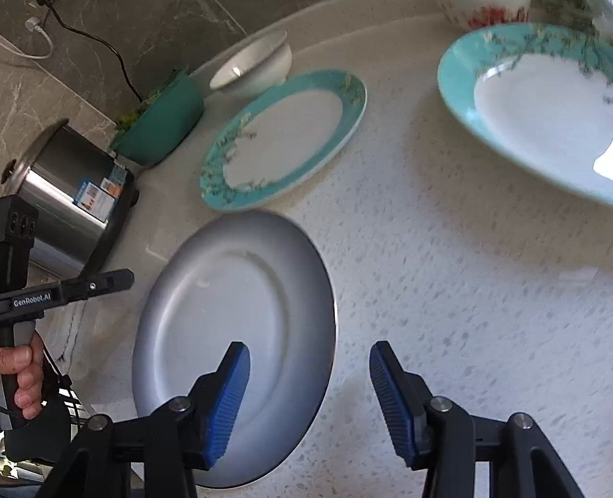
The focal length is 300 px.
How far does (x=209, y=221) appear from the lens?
0.27 metres

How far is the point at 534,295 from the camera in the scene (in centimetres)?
10.6

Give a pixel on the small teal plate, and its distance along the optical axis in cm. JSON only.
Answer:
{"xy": [283, 138], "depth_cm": 26.8}

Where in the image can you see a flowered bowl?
(479, 0)

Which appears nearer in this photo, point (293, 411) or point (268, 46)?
point (293, 411)

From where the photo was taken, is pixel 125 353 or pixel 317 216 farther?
pixel 125 353

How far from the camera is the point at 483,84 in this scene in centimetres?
17.9

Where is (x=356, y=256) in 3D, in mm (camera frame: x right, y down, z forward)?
(30, 4, 170)

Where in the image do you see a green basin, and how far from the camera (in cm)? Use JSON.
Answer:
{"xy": [159, 119], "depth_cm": 38.1}

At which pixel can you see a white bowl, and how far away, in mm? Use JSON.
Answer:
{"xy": [255, 67], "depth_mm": 274}

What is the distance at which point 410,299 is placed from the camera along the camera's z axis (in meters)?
0.14

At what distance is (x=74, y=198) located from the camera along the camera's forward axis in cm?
31.4

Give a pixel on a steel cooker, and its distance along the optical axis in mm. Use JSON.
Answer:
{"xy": [68, 191], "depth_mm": 305}

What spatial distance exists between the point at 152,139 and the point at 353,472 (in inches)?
19.09

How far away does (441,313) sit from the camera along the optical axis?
0.13 metres

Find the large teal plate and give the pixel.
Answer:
[561, 114]

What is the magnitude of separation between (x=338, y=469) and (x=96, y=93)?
79.7 centimetres

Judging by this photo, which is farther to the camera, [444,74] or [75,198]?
[75,198]

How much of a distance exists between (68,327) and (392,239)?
513 millimetres

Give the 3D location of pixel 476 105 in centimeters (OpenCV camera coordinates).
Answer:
(12.4, -10.8, 17.0)

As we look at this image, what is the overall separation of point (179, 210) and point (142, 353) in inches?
6.63

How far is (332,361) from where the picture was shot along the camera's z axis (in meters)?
0.14

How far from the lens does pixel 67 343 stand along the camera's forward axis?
351mm
